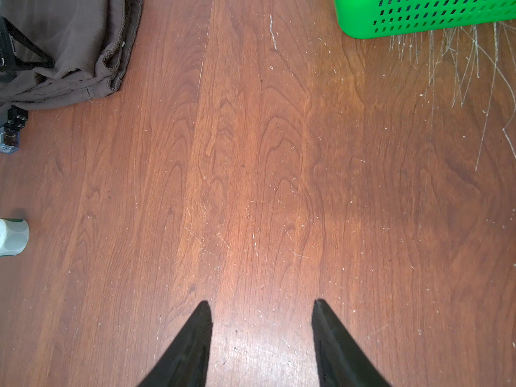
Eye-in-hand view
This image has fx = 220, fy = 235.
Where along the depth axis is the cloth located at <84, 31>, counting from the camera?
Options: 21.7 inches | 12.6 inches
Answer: 12.6 inches
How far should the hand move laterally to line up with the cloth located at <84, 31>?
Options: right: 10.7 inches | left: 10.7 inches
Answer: left: 10.7 inches
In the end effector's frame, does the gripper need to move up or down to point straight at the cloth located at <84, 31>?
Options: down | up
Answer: up
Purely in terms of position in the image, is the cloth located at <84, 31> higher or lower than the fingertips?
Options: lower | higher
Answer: higher
